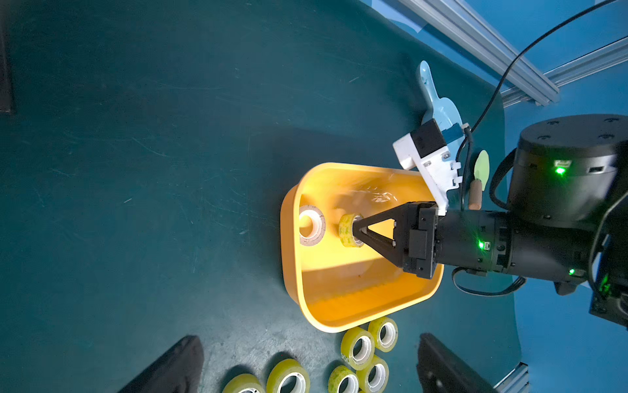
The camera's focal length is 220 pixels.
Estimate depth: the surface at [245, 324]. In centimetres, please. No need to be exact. 24 cm
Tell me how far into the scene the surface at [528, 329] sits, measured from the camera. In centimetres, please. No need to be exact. 59 cm
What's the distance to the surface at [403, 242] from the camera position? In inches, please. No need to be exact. 9 in
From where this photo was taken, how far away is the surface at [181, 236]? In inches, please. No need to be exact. 8 in
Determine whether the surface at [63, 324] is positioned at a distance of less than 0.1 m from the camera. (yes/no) No
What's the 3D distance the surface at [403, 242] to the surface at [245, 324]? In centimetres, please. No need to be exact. 19 cm
